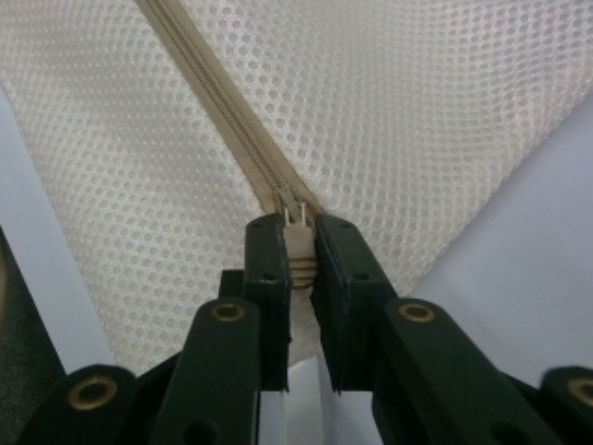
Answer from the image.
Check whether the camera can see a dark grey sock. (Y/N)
N.
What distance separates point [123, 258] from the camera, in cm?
11.7
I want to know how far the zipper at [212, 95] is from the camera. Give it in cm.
11.4
